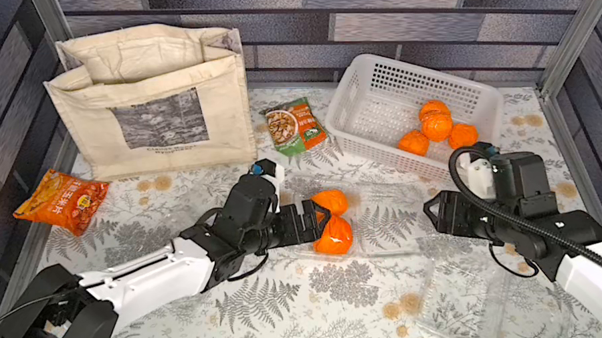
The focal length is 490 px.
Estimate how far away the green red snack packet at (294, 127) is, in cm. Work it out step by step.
Edges: (282, 103), (306, 151)
Actual size ~ 13.1 cm
Size in pixels = sqrt((306 - 282)**2 + (151 - 103)**2) = 54 px
Distance = focal length * actual size / size in pixels = 490 * 13.1 / 54 = 118.9 cm
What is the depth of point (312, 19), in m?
1.133
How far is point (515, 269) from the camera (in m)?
0.694
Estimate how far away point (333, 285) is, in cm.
91.0
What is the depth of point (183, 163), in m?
1.075
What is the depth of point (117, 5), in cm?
109.4
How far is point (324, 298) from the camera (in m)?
0.897
